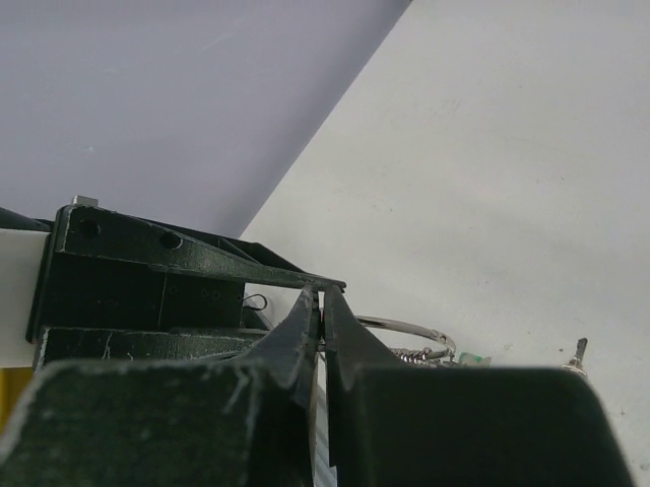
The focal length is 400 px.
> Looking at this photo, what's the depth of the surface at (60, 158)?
Roughly 64 cm.
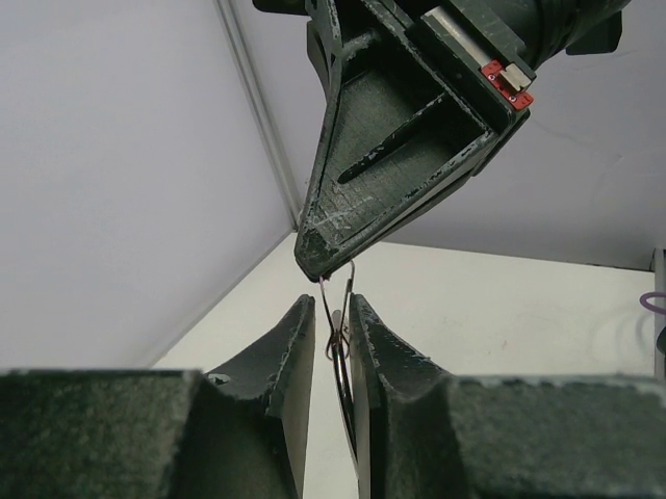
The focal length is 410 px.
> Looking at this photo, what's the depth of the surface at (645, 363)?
Roughly 49 cm.
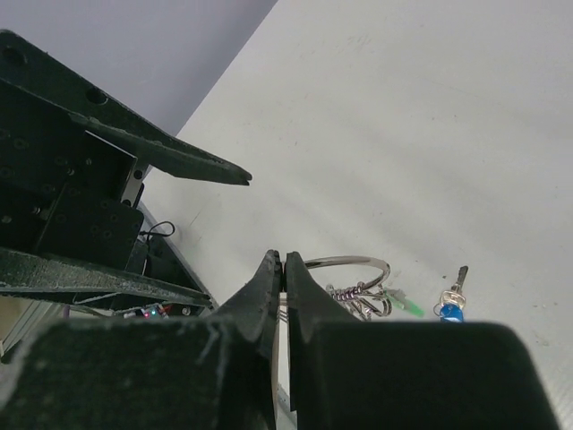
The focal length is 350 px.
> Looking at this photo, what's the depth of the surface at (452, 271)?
Roughly 39 cm.
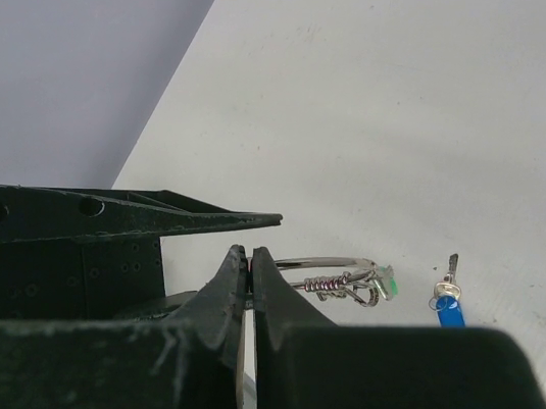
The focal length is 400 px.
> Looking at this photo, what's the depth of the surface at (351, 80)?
Roughly 55 cm.
